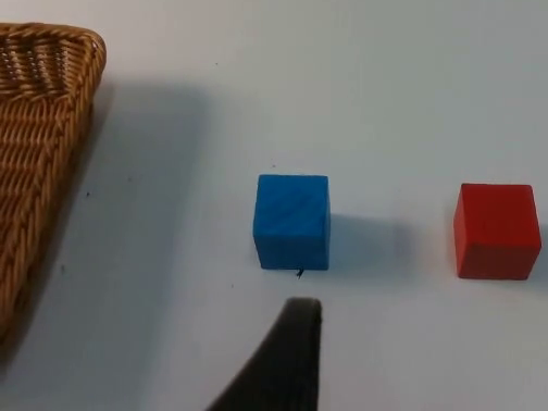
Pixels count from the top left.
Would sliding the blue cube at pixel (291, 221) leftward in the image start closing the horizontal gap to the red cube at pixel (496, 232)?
no
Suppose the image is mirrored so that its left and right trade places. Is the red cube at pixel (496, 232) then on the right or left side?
left
